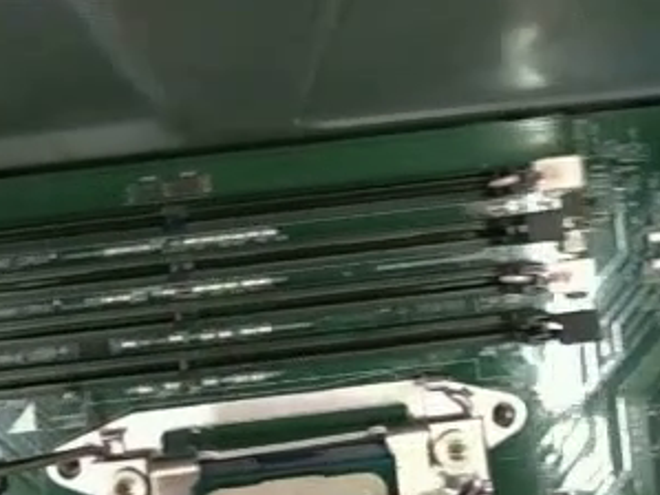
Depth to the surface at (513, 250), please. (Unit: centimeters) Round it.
19 cm.
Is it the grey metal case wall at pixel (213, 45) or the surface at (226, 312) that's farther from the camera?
The surface at (226, 312).
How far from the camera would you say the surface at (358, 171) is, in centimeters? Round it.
19 cm.
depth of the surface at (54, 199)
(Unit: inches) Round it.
7 in.
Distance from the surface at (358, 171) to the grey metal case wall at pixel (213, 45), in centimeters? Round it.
8 cm.
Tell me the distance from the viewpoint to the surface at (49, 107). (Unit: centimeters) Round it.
14 cm.
